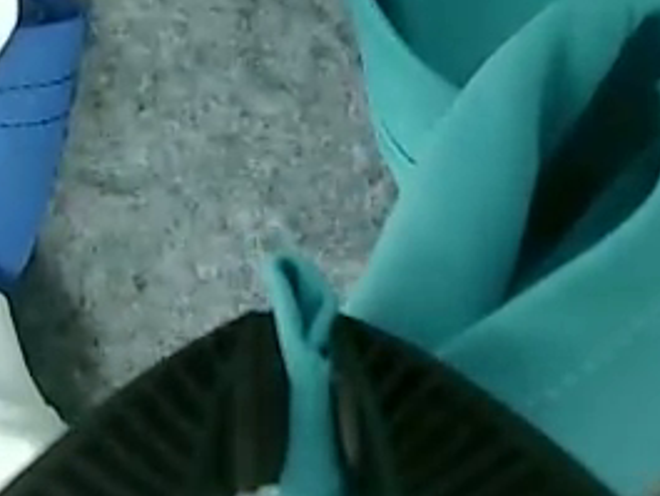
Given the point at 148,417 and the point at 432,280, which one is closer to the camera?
the point at 148,417

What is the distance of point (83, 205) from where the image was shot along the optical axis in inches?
8.45

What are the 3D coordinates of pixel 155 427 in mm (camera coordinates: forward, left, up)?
(111, 17, -17)

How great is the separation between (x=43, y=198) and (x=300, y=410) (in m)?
0.099

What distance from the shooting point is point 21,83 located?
0.193 metres

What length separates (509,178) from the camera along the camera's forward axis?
143 mm

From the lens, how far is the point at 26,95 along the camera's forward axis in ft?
0.638

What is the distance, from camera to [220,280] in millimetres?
219

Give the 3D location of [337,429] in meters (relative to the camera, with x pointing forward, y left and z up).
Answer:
(0.124, -0.001, -0.020)

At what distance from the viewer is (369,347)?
0.411 feet

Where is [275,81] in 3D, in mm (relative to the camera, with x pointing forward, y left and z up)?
(203, 10, 30)

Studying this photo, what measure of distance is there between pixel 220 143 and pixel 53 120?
30 mm

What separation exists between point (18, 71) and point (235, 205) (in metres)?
0.047

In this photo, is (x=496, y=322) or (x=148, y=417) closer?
(x=148, y=417)

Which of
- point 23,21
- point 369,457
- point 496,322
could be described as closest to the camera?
point 369,457

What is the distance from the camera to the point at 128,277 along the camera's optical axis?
22.0 cm

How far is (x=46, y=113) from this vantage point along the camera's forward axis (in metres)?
0.197

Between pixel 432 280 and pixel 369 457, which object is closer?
pixel 369 457

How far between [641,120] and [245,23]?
75mm

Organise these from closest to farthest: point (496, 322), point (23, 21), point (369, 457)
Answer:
1. point (369, 457)
2. point (496, 322)
3. point (23, 21)

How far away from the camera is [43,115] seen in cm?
19.7

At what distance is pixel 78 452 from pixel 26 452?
10.2 centimetres
